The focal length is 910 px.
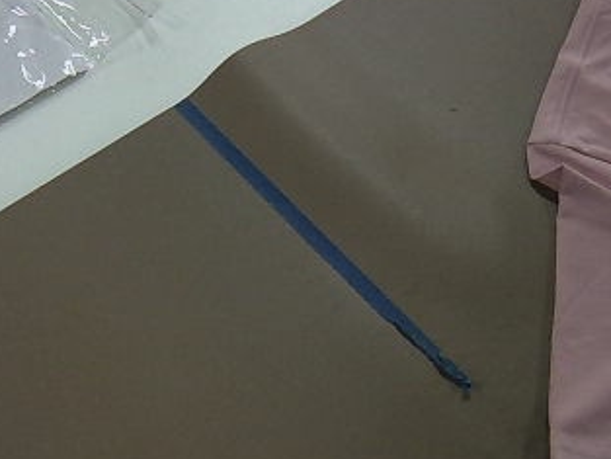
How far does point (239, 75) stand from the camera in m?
0.572

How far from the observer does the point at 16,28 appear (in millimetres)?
752

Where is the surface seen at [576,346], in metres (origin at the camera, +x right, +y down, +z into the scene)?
(0.138, 0.059, 0.459)

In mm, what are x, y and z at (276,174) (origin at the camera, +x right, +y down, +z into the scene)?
(-17, -31, 528)

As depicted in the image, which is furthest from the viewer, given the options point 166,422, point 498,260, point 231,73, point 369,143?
point 231,73

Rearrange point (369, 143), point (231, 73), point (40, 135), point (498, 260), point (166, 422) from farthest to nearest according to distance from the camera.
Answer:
point (40, 135)
point (231, 73)
point (369, 143)
point (498, 260)
point (166, 422)

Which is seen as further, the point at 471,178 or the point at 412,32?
the point at 412,32

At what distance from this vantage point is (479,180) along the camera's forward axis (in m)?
0.520

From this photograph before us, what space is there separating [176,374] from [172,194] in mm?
114

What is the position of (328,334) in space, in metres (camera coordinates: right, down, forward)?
(0.012, 0.055, 0.470)

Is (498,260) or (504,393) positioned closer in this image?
(504,393)

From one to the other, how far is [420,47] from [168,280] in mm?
221

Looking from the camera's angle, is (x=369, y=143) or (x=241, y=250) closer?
(x=241, y=250)

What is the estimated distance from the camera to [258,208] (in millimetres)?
516

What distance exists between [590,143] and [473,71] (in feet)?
0.281

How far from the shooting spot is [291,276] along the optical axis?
0.490m

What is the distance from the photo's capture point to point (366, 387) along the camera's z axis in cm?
45.2

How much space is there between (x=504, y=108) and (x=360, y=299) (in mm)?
157

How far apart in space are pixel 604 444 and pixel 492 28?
27.9cm

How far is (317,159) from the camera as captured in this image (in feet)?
1.749

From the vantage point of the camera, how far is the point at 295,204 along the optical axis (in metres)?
0.516

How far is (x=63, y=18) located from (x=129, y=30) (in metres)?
0.058

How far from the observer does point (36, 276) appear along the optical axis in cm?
49.8
